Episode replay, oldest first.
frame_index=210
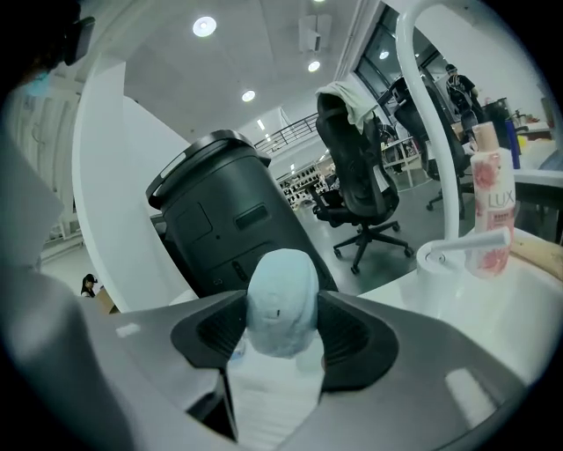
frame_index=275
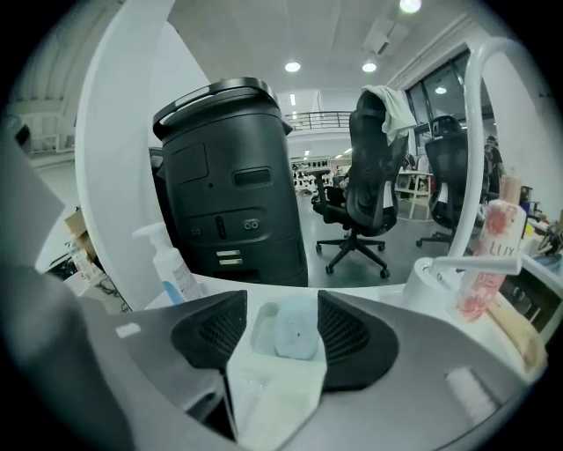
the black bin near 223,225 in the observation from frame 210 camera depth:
0.450 m.
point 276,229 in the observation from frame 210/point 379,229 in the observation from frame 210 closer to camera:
Point 276,229 in the observation from frame 210.
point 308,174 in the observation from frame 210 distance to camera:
5.452 m.
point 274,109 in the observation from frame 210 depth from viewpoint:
4.697 m.
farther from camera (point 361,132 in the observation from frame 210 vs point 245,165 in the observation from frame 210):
Point 361,132 in the observation from frame 210.
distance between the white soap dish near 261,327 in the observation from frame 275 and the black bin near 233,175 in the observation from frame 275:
0.410 m.
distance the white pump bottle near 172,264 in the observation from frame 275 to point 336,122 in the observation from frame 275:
6.256 m.
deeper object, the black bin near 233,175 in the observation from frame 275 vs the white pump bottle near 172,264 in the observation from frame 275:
The black bin.
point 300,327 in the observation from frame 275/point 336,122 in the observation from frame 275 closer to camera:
Point 300,327 in the observation from frame 275.
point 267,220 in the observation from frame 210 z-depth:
0.462 m.
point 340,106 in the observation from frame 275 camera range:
3.958 m.
